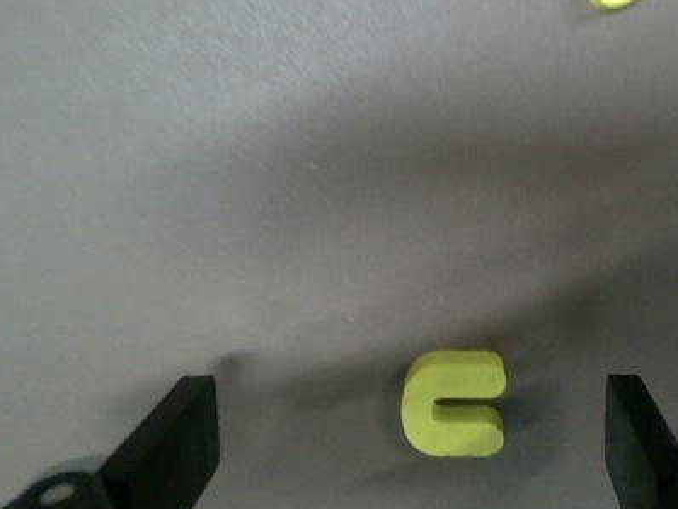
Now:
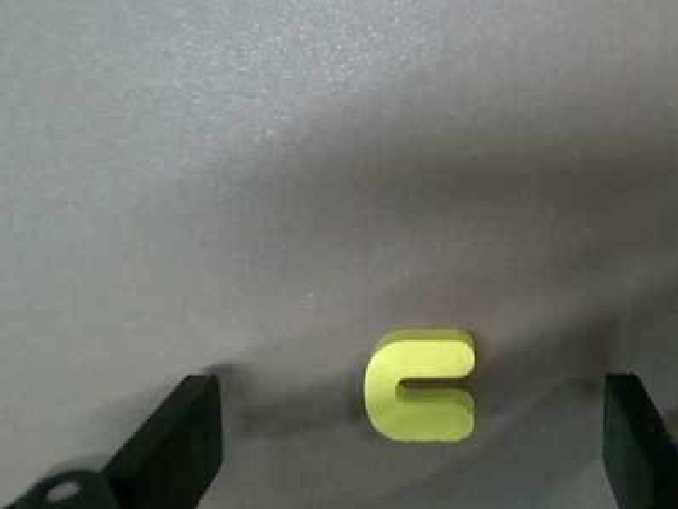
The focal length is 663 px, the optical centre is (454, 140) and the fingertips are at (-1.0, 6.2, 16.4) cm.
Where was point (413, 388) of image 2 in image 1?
[446, 407]
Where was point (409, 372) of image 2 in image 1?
[445, 394]
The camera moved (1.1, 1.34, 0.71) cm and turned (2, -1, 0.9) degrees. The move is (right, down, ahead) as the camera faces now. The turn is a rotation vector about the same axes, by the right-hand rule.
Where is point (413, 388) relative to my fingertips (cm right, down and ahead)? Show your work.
In image 1: (446, 407)
Lens distortion: small
Without the rotation = (446, 407) rotated by (-2, 1, -0.9) degrees = (462, 434)
Disparity in x = 462 - 413 = 49 px
Pixels from centre = 462 - 454 = 8 px
Depth = (focal length * move right - pixels from centre * move ahead) / disparity = (663 * 1.1 - 8 * 0.71) / 49 = (729.3 - 5.68) / 49 = 723.62 / 49 = 14.8 cm
Right of the camera = (x - centre x) * depth / focal length = (413 - 454) * 14.8 / 663 = -0.9 cm
Down from the camera = (y - centre y) * depth / focal length = (388 - 140) * 14.8 / 663 = 5.5 cm
From the fingertips = (right, down, depth) - fingertips = (-0.9, 5.5, 14.8) - (-1.0, 6.2, 16.4) = (0.1, -0.7, -1.6) cm
Is that point where the fingertips would close? yes
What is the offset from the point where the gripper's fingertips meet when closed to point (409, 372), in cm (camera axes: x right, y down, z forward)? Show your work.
In image 1: (445, 394)
Lens distortion: small
Without the rotation = (445, 394) rotated by (-2, 1, -0.9) degrees = (461, 421)
Disparity in x = 461 - 409 = 52 px
Pixels from centre = 461 - 454 = 7 px
Depth = (focal length * move right - pixels from centre * move ahead) / disparity = (663 * 1.1 - 7 * 0.71) / 52 = (729.3 - 4.97) / 52 = 724.33 / 52 = 13.9 cm
Right of the camera = (x - centre x) * depth / focal length = (409 - 454) * 13.9 / 663 = -0.9 cm
Down from the camera = (y - centre y) * depth / focal length = (372 - 140) * 13.9 / 663 = 4.9 cm
From the fingertips = (right, down, depth) - fingertips = (-0.9, 4.9, 13.9) - (-1.0, 6.2, 16.4) = (0.1, -1.3, -2.5) cm
Is that point where the fingertips would close? maybe
